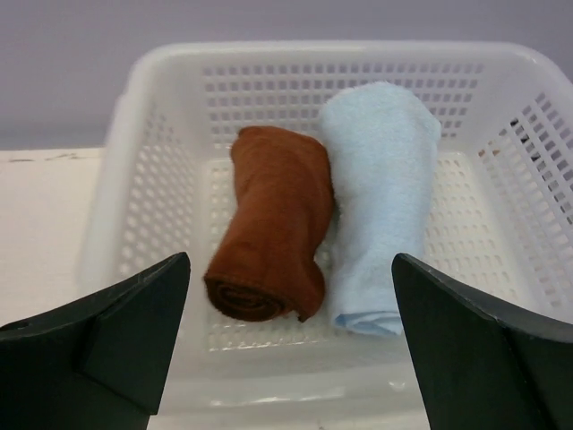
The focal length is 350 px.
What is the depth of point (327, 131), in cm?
29.2
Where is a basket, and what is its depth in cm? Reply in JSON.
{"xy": [500, 230], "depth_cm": 31.9}
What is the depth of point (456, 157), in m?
0.368
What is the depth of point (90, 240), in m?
0.186
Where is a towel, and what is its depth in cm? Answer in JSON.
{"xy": [380, 134], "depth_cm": 26.5}
